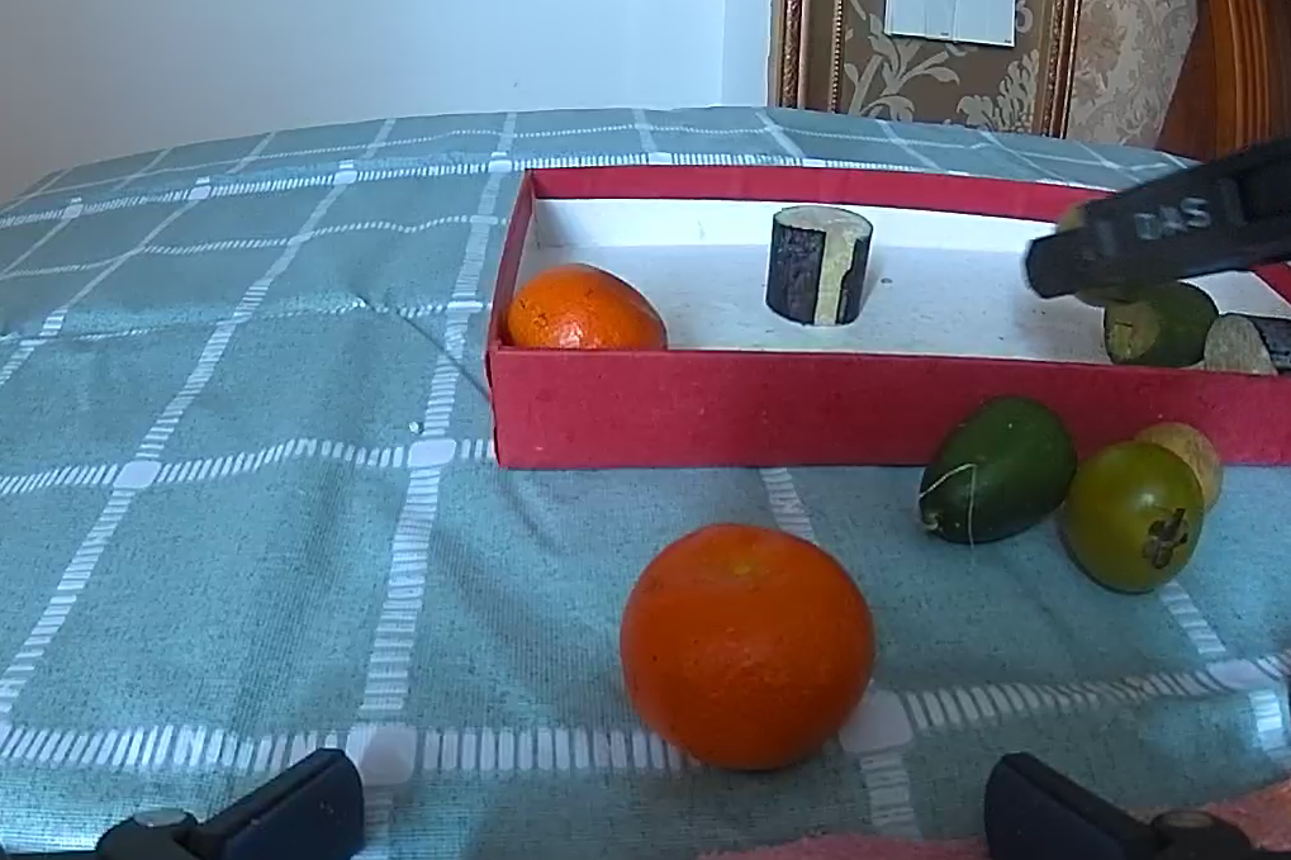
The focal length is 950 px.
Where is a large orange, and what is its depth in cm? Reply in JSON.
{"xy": [746, 627], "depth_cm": 14.8}
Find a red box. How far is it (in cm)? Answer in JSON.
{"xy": [570, 409], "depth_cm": 22.5}
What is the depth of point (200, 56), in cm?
70.0
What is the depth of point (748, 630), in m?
0.15
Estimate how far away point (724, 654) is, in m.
0.15
